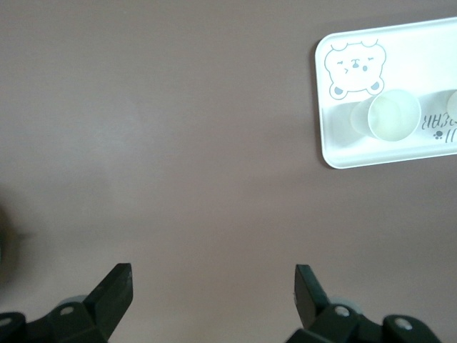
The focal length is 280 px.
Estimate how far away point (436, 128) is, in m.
0.479
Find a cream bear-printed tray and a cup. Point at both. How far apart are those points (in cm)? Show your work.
Cream bear-printed tray: pixel (411, 57), depth ≈ 45.8 cm
Cup: pixel (388, 117), depth ≈ 46.2 cm
Offset in the image plane ≈ 10.7 cm
Depth offset = 46.2 - 45.8 = 0.4 cm
Distance = sqrt(offset in the image plane^2 + depth offset^2) = sqrt(10.7^2 + 0.4^2) = 10.7 cm
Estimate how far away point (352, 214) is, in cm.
50.4
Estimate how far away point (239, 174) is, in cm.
49.1
